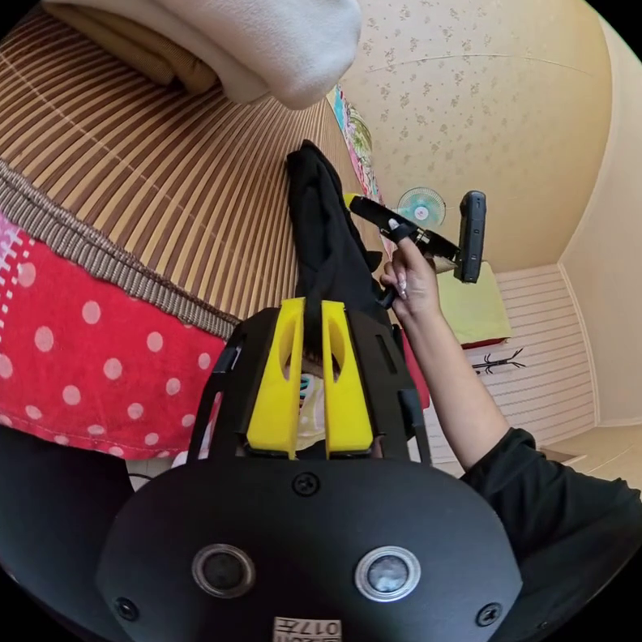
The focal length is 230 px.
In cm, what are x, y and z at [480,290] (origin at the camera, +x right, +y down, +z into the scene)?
(193.4, -34.1, 237.6)

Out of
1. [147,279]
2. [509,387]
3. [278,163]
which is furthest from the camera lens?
[509,387]

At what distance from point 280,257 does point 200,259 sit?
95mm

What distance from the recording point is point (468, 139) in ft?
3.915

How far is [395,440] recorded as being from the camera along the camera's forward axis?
6.3cm

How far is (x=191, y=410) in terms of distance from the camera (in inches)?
4.46

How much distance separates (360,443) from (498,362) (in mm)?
3063

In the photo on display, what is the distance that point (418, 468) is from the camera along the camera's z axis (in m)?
0.051

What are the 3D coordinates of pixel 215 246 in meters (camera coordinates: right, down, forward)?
(-0.067, -0.047, 0.131)

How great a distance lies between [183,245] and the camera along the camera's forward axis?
109 mm

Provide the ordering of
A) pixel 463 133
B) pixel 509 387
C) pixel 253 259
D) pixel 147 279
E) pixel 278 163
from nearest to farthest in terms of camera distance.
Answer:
pixel 147 279 → pixel 253 259 → pixel 278 163 → pixel 463 133 → pixel 509 387

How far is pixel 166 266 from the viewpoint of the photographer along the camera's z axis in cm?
9.8

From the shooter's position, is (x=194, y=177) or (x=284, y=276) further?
(x=284, y=276)

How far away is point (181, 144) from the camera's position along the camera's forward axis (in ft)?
0.351

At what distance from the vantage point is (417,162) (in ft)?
4.797

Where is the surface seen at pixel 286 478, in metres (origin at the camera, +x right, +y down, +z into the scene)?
(-0.008, 0.039, 0.049)

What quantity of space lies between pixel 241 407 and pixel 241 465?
0.072ft

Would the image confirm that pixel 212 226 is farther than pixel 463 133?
No

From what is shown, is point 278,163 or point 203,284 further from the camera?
point 278,163

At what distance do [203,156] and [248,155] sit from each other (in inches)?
2.54

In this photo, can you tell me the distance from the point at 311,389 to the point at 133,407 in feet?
0.568

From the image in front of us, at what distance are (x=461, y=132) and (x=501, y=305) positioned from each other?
76.80 inches

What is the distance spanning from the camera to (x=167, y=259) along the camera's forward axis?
98 mm
